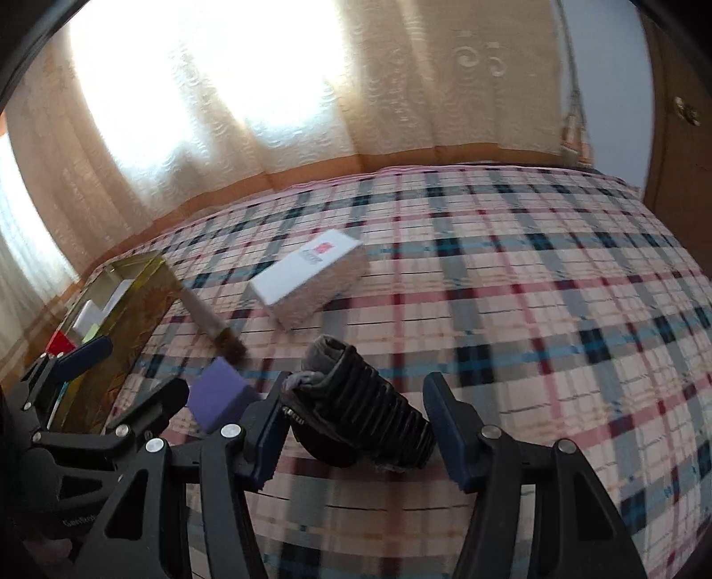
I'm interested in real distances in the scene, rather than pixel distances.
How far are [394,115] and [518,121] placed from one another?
17.8 centimetres

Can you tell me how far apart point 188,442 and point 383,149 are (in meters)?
0.390

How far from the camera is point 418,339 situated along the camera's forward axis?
156 millimetres

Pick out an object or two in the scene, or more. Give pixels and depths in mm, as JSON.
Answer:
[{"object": "purple block", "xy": [220, 396], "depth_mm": 131}, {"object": "black ribbed roll", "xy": [365, 419], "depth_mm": 86}]

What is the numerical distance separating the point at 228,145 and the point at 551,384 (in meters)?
0.458

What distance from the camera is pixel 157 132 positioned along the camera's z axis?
296 mm

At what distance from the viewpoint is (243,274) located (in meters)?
0.247

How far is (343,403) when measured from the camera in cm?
8.2

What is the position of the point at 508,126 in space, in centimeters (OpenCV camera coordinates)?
(20.8, -25.1, 27.8)

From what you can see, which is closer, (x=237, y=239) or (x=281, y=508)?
(x=281, y=508)

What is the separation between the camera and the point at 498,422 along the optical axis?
0.112m

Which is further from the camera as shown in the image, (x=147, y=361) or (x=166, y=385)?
(x=147, y=361)

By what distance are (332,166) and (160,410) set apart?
36.5 cm

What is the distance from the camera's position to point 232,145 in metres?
0.323

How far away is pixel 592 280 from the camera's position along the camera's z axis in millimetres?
151

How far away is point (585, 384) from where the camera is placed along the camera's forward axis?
0.108m

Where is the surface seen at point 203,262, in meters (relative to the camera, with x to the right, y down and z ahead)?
(-0.190, -0.055, 0.291)
